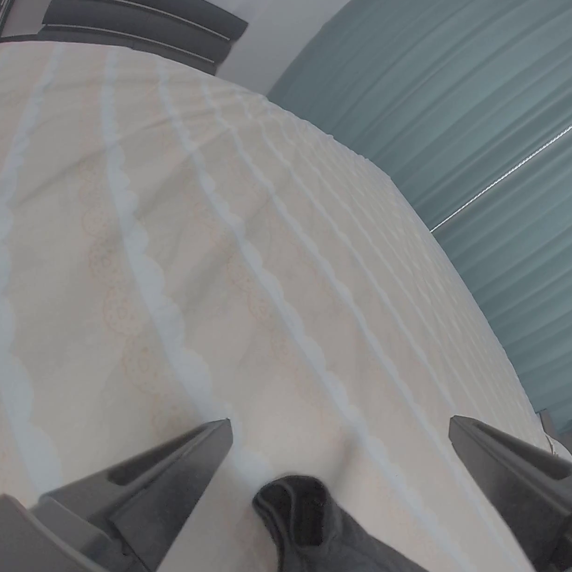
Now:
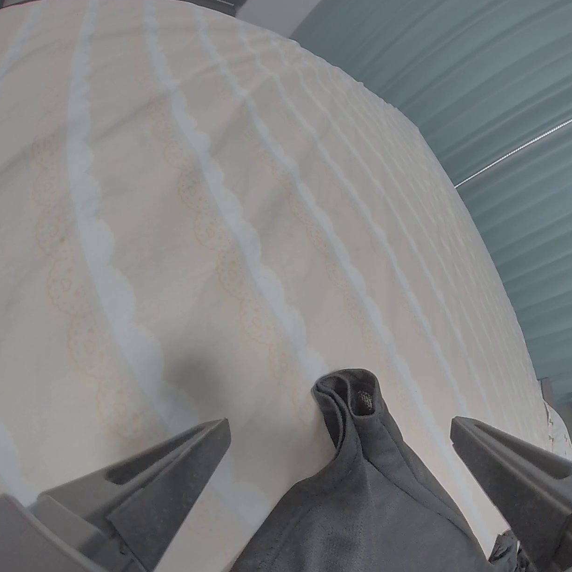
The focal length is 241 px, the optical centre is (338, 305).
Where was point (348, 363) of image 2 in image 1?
[299, 464]
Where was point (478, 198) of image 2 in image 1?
[455, 240]
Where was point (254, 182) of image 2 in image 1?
[185, 246]
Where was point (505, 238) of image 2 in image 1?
[486, 276]
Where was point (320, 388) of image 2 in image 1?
[259, 502]
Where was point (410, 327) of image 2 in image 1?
[385, 399]
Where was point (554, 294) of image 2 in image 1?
[542, 324]
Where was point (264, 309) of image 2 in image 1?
[183, 407]
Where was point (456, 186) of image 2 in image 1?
[432, 230]
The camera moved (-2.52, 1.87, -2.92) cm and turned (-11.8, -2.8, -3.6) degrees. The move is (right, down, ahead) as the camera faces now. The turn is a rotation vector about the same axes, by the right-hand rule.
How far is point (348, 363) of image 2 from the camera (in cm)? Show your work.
Same point in image 1: (299, 464)
Lens distortion: too large to triangulate
Estimated depth ≈ 15.9 cm
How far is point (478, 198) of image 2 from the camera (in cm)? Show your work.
Same point in image 1: (455, 240)
Lens distortion: too large to triangulate
Estimated depth ≈ 110.0 cm
